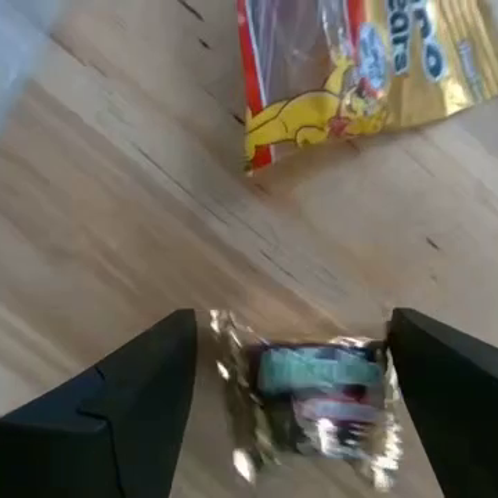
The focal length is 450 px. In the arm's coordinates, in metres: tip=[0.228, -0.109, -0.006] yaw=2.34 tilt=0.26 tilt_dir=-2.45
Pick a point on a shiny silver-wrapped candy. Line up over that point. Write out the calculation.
Shiny silver-wrapped candy: at (318, 394)
Going straight down, the gripper lands at: (298, 320)
Offset right in the picture ≈ 0.004 m
Offset up in the picture ≈ -0.015 m
Picture right, in the arm's axes = (cos(yaw), sin(yaw)) = (cos(2.34), sin(2.34)) = (-0.696, 0.718)
Picture up, in the arm's axes = (-sin(yaw), cos(yaw)) = (-0.718, -0.696)
Move = offset right · picture right + offset up · picture up = 0.004 · (-0.696, 0.718) + (-0.015) · (-0.718, -0.696) = (0.008, 0.013) m
Goal = tip + move = (0.228, -0.109) + (0.008, 0.013) = (0.236, -0.096) m
Distance to move = √(0.008² + 0.013²) = 0.015 m
Lined up before the move (within 0.02 m)? 0.015 < 0.02, so yes
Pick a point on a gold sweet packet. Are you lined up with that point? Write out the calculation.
Gold sweet packet: at (360, 69)
Going straight down, the gripper lands at: (298, 320)
Offset right in the picture ≈ 0.013 m
Offset up in the picture ≈ 0.060 m
Picture right, in the arm's axes = (cos(yaw), sin(yaw)) = (cos(2.34), sin(2.34)) = (-0.696, 0.718)
Picture up, in the arm's axes = (-sin(yaw), cos(yaw)) = (-0.718, -0.696)
Move = offset right · picture right + offset up · picture up = 0.013 · (-0.696, 0.718) + 0.060 · (-0.718, -0.696) = (-0.052, -0.032) m
Goal = tip + move = (0.228, -0.109) + (-0.052, -0.032) = (0.176, -0.141) m
Distance to move = √((-0.052)² + (-0.032)²) = 0.061 m
Lined up (within 0.02 m)? 0.061 ≥ 0.02, so no
